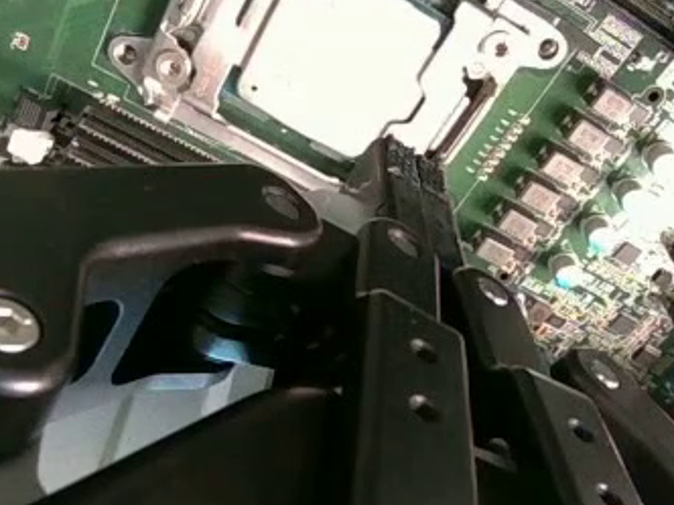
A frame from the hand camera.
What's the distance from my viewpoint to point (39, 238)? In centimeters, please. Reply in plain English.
The camera sees point (39, 238) at a depth of 8.8cm.
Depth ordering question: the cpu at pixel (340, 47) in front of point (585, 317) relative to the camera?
Yep
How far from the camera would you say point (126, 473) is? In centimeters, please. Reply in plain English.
Looking through the camera, point (126, 473) is about 7.2cm away.
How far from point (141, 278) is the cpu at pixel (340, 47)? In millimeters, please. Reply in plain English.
distance from the cpu at pixel (340, 47) to point (141, 278) is roughly 126mm
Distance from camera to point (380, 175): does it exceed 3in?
Yep
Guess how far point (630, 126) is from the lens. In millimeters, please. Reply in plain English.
The estimated depth of point (630, 126) from the camera is 226mm.
